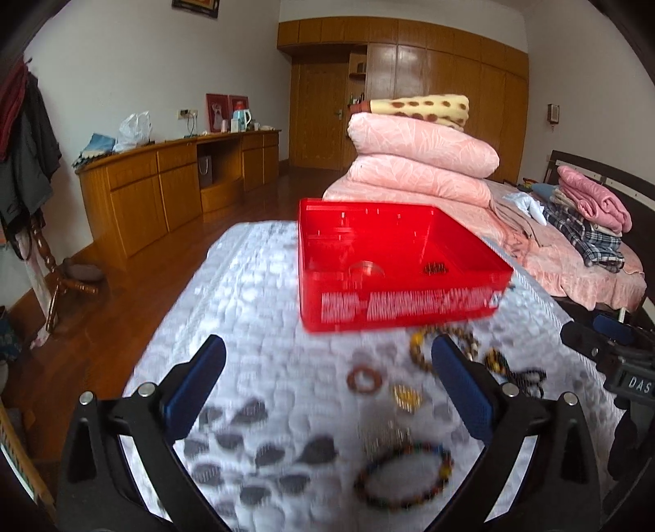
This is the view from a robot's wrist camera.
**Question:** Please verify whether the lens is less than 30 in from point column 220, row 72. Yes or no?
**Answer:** no

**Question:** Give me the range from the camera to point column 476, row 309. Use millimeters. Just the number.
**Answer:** 254

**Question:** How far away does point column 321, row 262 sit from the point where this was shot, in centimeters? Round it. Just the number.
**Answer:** 36

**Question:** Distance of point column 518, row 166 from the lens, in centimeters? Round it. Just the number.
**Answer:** 257

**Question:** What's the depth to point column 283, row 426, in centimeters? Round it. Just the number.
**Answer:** 15

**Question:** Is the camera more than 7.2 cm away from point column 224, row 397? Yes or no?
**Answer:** yes

